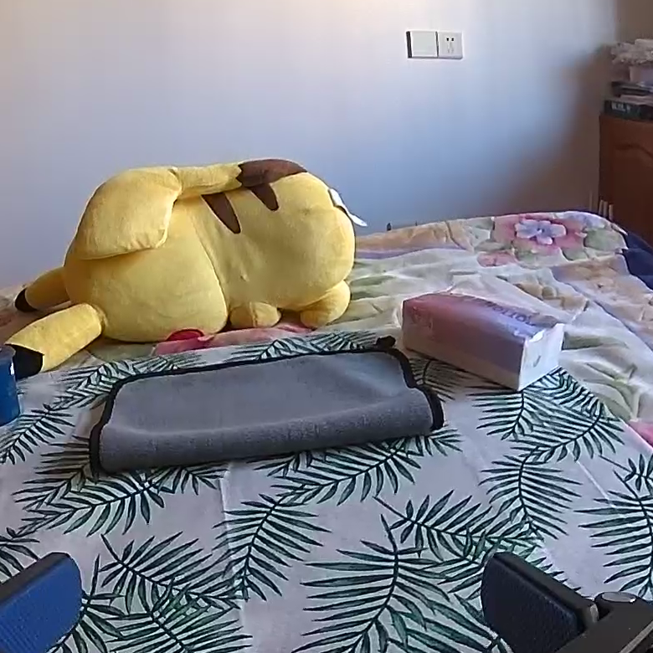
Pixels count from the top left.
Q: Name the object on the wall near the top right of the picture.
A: a white switch and socket panel
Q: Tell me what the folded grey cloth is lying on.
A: the leaf-patterned cloth
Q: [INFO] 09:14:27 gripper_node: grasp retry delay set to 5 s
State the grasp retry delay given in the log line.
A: 5 s
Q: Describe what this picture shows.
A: A big yellow plush toy lies on a bed with a floral cover, near a folded grey cloth and a pink and white pack on a leaf-print sheet, with two dark gripper jaws at the bottom.
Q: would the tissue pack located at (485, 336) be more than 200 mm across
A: no
